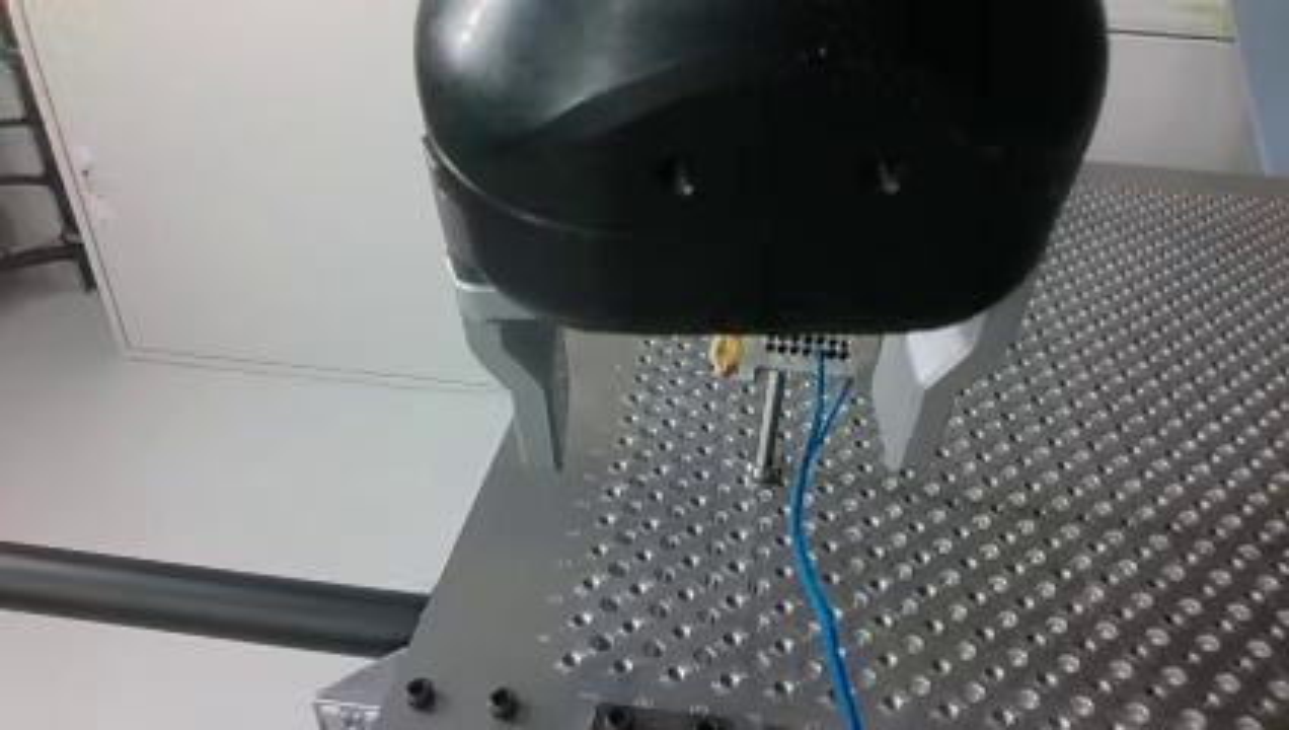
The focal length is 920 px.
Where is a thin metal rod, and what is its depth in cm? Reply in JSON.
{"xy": [162, 597], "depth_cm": 40.8}
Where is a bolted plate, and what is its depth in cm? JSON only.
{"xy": [1053, 573], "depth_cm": 40.5}
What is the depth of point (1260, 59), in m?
1.143
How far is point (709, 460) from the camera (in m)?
0.459
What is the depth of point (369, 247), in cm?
155.6
